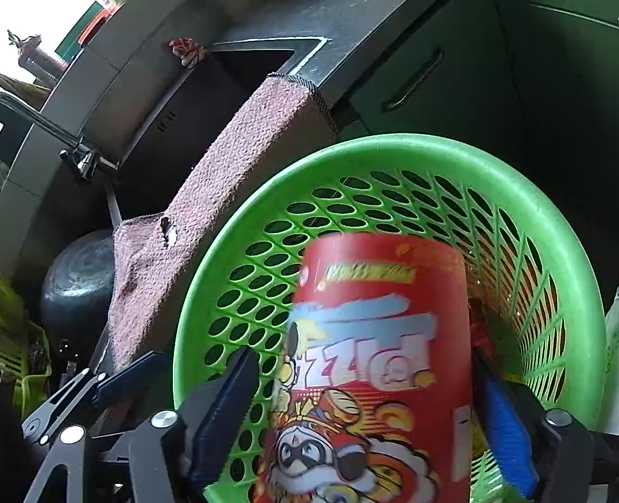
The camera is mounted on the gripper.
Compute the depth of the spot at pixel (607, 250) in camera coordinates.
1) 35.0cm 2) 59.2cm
2) 59.2cm
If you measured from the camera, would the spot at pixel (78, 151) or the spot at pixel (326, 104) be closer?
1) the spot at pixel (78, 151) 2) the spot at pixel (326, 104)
2) the spot at pixel (326, 104)
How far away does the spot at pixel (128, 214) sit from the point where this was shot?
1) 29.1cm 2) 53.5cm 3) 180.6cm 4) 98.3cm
2) 53.5cm
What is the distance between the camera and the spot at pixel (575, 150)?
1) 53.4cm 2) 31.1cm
1) 53.4cm
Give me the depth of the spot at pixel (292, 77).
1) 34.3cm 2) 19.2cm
1) 34.3cm
